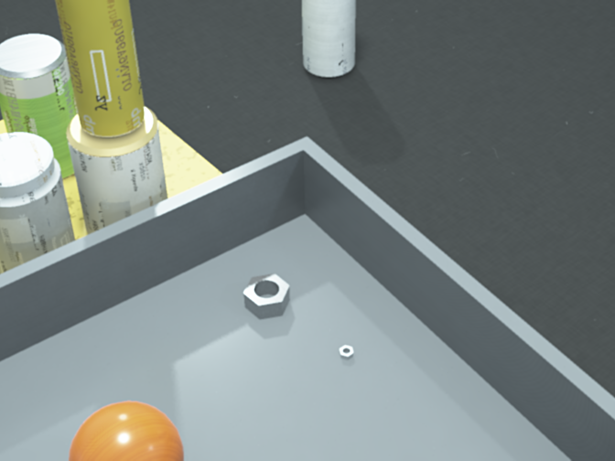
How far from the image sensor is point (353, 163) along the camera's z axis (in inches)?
40.60

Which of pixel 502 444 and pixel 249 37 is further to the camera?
pixel 249 37

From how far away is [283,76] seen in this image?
1.137 metres

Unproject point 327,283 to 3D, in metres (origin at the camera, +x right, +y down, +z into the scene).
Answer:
(0.016, 0.043, 0.912)

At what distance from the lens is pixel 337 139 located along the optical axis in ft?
3.472

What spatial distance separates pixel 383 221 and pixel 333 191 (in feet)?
0.222

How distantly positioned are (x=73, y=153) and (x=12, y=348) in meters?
0.162

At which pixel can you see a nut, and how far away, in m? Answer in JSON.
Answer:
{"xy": [266, 305], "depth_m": 0.873}

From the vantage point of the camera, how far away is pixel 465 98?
43.45 inches

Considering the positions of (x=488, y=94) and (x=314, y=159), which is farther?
(x=488, y=94)

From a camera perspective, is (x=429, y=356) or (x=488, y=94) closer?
(x=429, y=356)

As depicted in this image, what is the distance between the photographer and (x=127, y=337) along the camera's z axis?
0.872 m

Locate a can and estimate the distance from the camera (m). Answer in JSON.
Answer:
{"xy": [36, 91], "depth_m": 0.943}

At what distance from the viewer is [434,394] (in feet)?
2.704

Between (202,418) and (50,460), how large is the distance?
0.111 metres

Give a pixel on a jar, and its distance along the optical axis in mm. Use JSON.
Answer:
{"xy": [17, 199], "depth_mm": 860}

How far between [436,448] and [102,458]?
0.778 feet

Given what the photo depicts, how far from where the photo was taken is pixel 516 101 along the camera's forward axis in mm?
1099

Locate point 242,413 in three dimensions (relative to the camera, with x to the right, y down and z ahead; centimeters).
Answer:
(-4.7, 13.5, 81.4)

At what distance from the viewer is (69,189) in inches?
39.64
